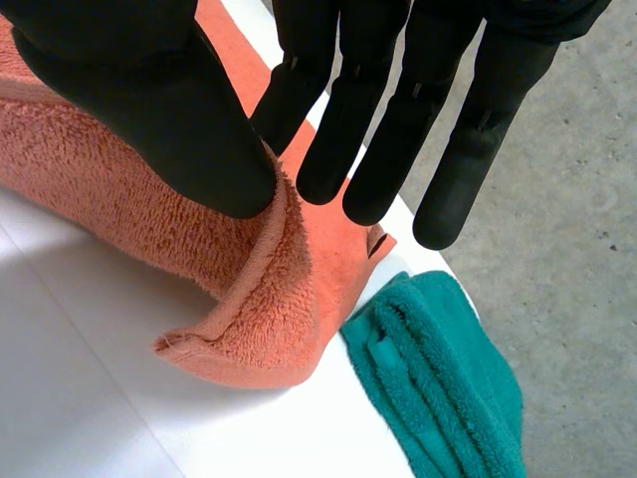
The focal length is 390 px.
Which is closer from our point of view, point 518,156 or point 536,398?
point 518,156

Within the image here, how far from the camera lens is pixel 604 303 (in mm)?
567

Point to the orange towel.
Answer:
(248, 300)

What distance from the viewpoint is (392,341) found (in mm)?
268

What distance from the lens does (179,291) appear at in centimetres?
19.9

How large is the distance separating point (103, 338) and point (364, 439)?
0.17 m

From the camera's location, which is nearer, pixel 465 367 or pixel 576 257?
pixel 465 367

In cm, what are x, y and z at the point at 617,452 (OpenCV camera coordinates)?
(48.2, 34.6, 62.1)

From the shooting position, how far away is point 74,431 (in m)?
0.14

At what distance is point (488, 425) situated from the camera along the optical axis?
0.815 ft

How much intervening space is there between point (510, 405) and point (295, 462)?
23.5 cm

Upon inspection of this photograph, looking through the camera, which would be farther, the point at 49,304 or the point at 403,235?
the point at 403,235

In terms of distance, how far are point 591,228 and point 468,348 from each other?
0.34 metres

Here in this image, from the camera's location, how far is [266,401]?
0.685 feet

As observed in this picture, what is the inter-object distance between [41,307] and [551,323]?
66.4 centimetres

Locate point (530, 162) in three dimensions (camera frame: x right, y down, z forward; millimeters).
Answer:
(306, -104, 554)

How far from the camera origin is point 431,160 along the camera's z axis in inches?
23.77

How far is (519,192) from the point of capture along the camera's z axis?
57.0 cm
